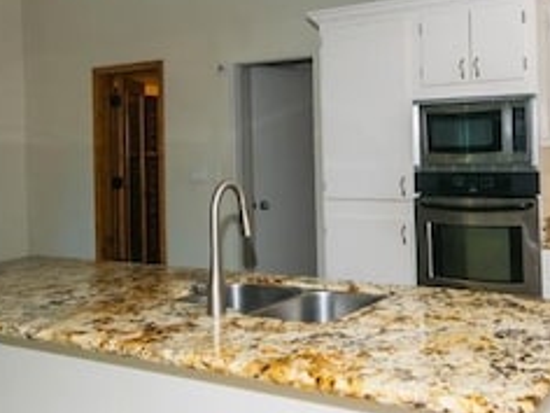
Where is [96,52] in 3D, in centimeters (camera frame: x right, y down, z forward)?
(-155, -141, 600)

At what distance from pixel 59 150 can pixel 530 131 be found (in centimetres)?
468

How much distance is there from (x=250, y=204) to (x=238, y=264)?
0.47 metres

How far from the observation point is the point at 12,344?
2.49 m

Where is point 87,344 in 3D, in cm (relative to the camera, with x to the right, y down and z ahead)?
(-48, 35, 189)

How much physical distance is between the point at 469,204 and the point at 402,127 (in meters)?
0.60

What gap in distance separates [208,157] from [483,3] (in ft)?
8.91

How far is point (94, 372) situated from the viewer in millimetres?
2277

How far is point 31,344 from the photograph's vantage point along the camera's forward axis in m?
2.43

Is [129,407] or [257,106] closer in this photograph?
[129,407]

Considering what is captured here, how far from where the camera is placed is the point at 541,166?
311cm

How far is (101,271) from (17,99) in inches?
169

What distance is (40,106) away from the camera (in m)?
6.53

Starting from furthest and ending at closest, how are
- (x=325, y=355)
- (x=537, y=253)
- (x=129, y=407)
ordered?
(x=537, y=253) → (x=129, y=407) → (x=325, y=355)

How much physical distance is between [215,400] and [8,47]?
550cm

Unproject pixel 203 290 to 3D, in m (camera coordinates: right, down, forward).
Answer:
(-0.23, 0.28, 2.42)

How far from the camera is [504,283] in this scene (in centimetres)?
323

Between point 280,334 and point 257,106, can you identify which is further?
point 257,106

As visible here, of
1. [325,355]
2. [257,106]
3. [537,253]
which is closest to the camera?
[325,355]

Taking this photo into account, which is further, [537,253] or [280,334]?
[537,253]

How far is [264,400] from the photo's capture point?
6.12 ft

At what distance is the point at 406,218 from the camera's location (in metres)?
3.62

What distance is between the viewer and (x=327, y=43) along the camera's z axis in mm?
3838
